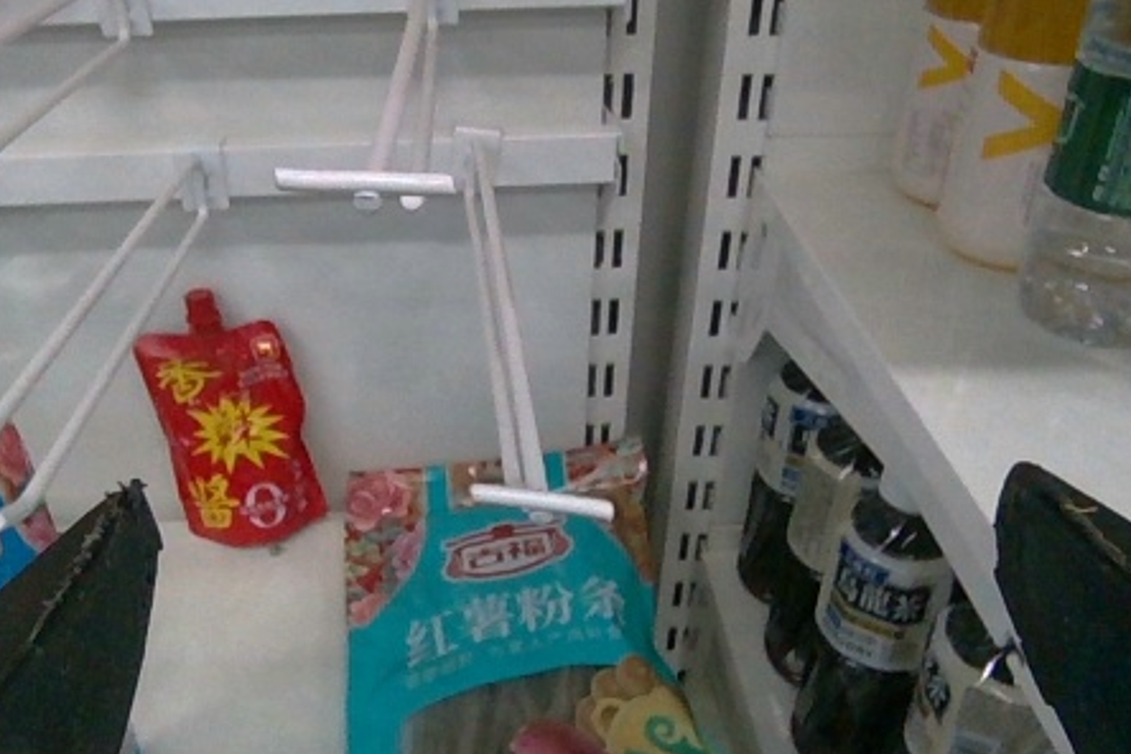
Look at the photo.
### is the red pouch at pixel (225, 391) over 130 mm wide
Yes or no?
No

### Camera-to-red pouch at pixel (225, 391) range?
635 mm

